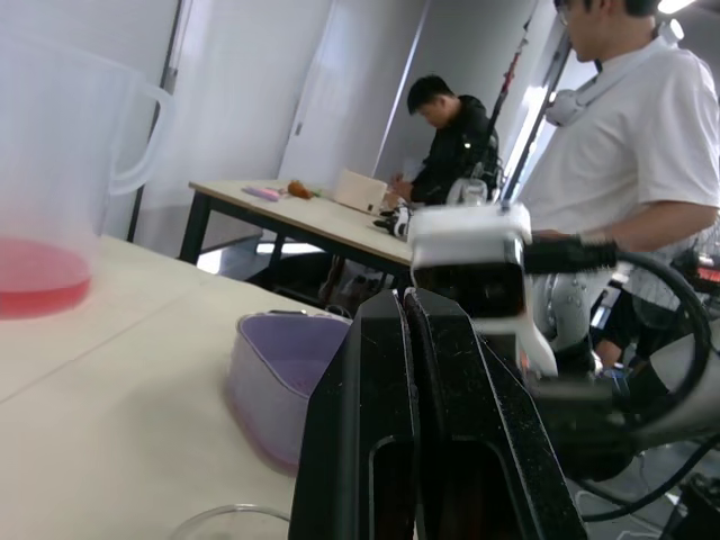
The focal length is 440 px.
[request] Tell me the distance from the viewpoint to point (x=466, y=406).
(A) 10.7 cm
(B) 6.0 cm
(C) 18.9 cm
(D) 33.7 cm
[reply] (B)
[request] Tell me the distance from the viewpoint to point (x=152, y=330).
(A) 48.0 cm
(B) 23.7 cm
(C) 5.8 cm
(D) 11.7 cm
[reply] (A)
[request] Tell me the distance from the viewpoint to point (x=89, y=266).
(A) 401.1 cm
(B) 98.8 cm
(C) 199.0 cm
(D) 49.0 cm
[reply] (D)
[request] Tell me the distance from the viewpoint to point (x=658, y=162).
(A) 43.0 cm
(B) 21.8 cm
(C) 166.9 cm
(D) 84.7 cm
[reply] (D)
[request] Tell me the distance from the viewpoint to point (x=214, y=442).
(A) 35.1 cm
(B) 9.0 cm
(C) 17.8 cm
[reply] (A)
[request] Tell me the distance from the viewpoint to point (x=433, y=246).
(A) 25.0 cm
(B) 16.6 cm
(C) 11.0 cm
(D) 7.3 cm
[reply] (B)
